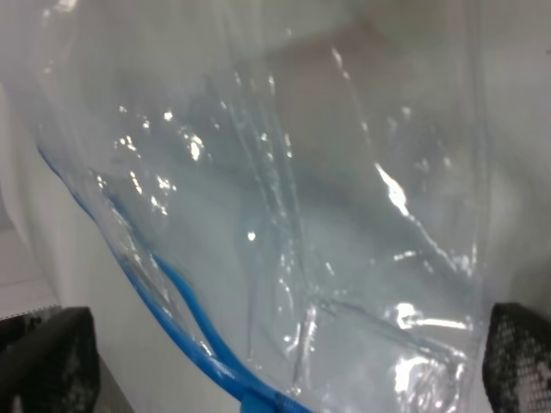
> What depth would a depth sensor at the camera report for the spot at pixel (426, 319), in cm? Round it.
The estimated depth of the spot at pixel (426, 319) from the camera is 14 cm.
> Checking: how far is the spot at pixel (77, 392) from my camera right now, in cm? Round it.
The spot at pixel (77, 392) appears at a camera distance of 12 cm.
> Camera-to-spot at pixel (14, 397) range, in cm? Round it.
Relative to the camera, the spot at pixel (14, 397) sits at a depth of 9 cm.
> How far away from the viewer does the spot at pixel (493, 318) sit, in cm? Round it.
The range from the camera to the spot at pixel (493, 318) is 12 cm.
> what is distance of the spot at pixel (530, 261) to the camera
In cm, please. Round it.
In camera coordinates, the spot at pixel (530, 261) has a depth of 12 cm.
> i need the depth for the spot at pixel (470, 126)
In cm, please. Round it.
The depth of the spot at pixel (470, 126) is 12 cm.
> I'm checking: the spot at pixel (468, 84) further than 7 cm from the camera? (yes/no)
yes
> In the actual world, the spot at pixel (14, 397) is how far from the spot at pixel (426, 319), in cm? Round it.
A straight line from the spot at pixel (14, 397) to the spot at pixel (426, 319) would be 10 cm long.
